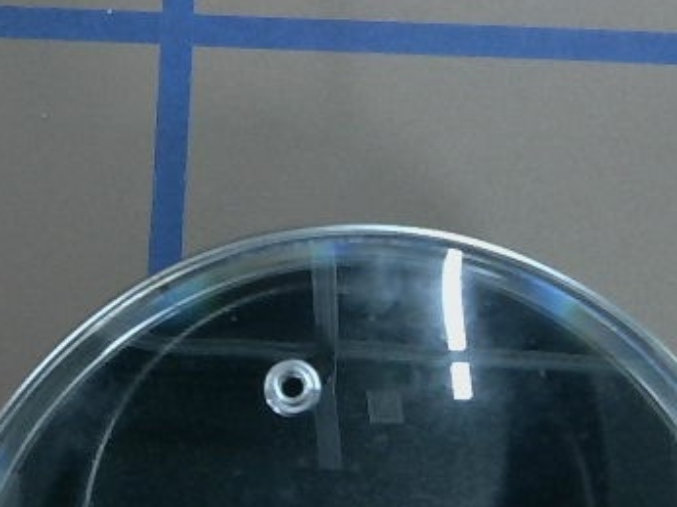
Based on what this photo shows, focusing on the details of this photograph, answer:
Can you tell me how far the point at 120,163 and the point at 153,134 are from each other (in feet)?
0.045

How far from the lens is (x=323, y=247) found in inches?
8.78

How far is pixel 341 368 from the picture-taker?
233 mm

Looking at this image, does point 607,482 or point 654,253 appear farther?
point 654,253

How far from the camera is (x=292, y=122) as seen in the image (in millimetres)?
278

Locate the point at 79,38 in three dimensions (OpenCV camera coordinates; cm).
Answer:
(-8.0, -6.7, 27.6)

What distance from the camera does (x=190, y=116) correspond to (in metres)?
0.277

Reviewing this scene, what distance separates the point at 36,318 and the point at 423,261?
4.87 inches

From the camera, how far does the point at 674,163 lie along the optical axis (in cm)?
28.3

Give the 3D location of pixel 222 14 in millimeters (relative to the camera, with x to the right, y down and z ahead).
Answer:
(-36, -74, 278)

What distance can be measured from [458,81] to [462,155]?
0.076ft

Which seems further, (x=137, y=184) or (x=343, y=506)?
(x=137, y=184)

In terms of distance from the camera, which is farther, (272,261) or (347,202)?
(347,202)

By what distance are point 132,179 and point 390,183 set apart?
0.079 metres

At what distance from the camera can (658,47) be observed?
28.4cm

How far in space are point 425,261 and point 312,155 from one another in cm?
6.9

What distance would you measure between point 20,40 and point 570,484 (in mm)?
204

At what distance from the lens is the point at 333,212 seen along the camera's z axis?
27.8 centimetres

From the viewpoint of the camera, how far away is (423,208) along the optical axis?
0.280 m

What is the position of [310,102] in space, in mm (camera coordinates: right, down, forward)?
(-9, -47, 279)

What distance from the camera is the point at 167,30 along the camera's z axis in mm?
277
